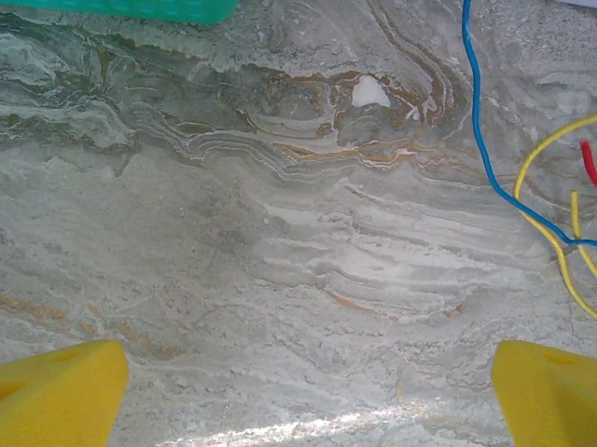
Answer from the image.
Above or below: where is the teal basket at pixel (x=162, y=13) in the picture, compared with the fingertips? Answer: above
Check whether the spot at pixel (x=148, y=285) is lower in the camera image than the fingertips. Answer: no
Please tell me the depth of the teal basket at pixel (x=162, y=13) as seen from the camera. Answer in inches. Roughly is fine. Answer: 7
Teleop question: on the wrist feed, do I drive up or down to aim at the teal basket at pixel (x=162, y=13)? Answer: up
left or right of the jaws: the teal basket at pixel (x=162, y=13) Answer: left
